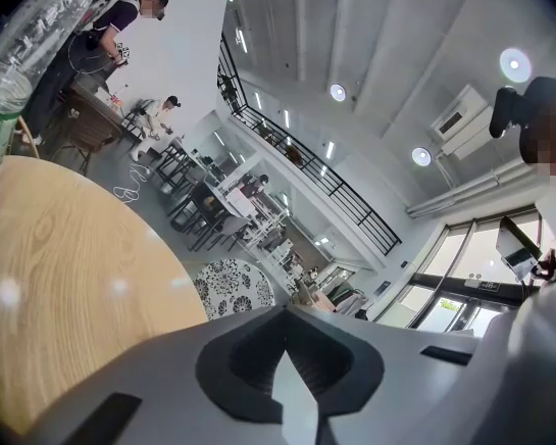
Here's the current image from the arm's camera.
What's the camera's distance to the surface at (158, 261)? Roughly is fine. Estimated at 33 centimetres.
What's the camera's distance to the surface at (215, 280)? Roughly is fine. Estimated at 61 centimetres.
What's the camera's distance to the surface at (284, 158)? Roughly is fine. Estimated at 442 centimetres.
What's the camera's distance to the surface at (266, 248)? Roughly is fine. Estimated at 465 centimetres.
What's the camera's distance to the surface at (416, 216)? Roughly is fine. Estimated at 390 centimetres.
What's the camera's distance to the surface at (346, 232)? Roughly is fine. Estimated at 385 centimetres.
